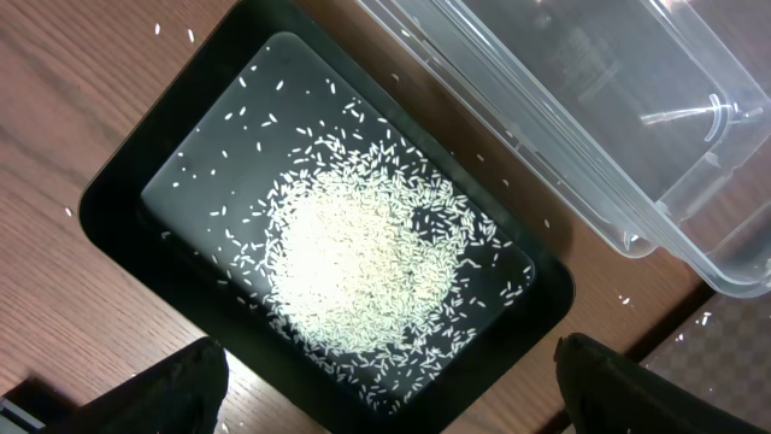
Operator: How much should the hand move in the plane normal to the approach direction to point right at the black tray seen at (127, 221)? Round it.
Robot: 0.18 metres to the left and 0.05 metres down
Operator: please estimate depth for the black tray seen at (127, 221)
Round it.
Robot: 0.26 metres
